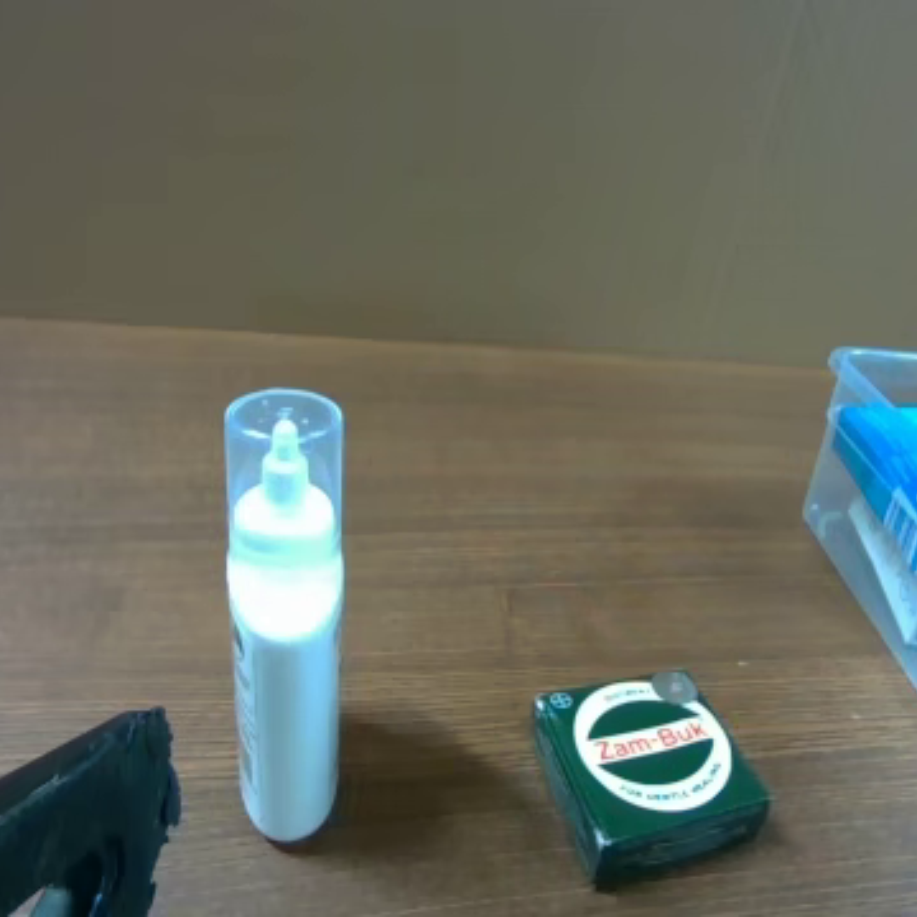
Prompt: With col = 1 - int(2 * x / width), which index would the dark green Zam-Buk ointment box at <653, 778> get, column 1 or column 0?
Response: column 0

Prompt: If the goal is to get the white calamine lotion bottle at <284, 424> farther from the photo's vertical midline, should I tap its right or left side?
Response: right

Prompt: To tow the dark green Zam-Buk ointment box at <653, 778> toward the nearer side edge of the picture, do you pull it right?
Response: yes

